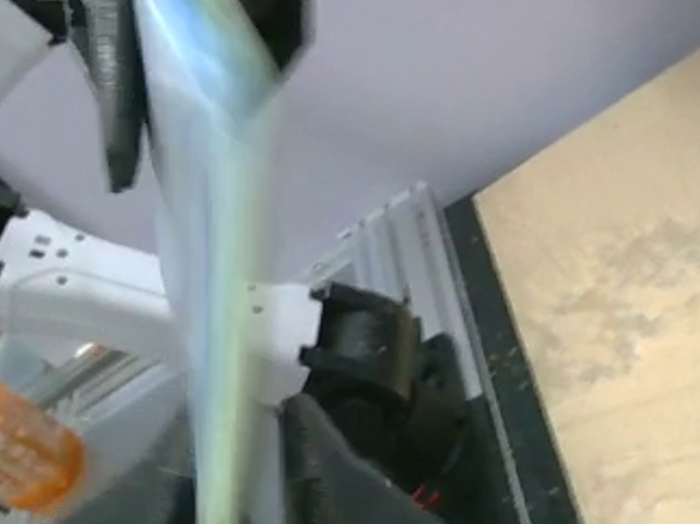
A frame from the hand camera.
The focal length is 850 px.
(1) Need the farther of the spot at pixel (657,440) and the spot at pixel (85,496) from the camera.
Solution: The spot at pixel (85,496)
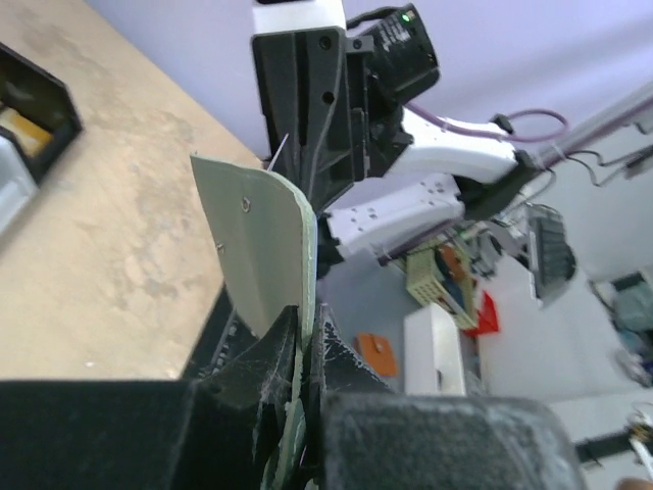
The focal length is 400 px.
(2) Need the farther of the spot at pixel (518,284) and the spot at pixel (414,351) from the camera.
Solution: The spot at pixel (518,284)
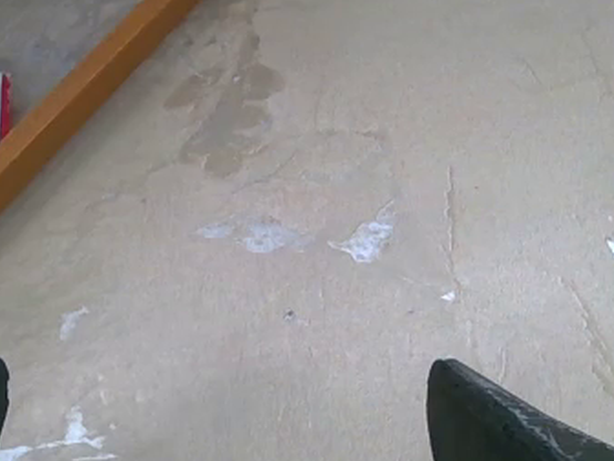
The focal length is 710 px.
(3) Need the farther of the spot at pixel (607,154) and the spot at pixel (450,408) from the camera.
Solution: The spot at pixel (607,154)
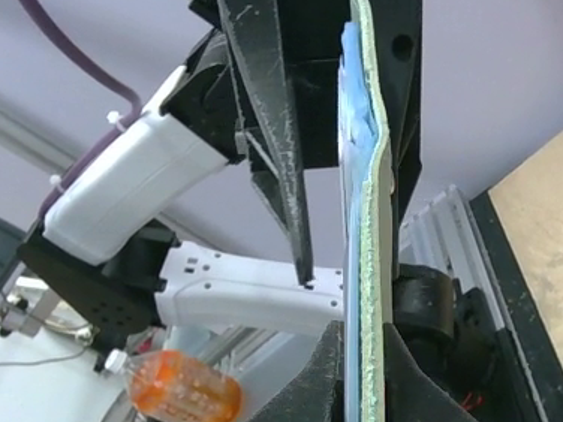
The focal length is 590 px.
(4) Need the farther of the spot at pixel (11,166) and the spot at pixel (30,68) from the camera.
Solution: The spot at pixel (11,166)
